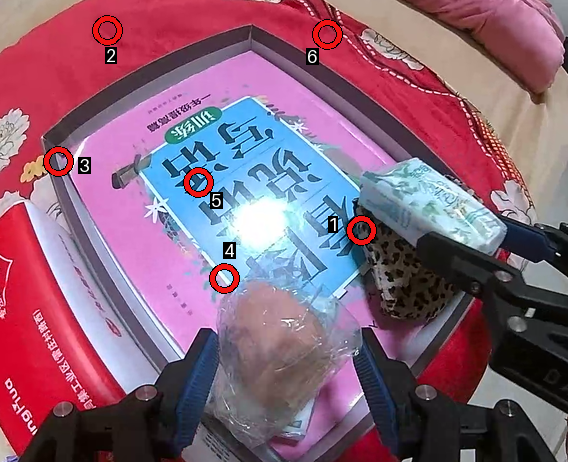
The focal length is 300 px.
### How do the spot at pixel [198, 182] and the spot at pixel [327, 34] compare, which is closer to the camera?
the spot at pixel [198, 182]

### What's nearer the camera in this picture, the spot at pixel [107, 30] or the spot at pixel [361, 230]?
the spot at pixel [361, 230]

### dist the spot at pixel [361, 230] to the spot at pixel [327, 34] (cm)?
25.1cm

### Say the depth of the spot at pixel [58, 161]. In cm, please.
18.5cm

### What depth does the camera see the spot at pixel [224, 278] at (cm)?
17.8cm

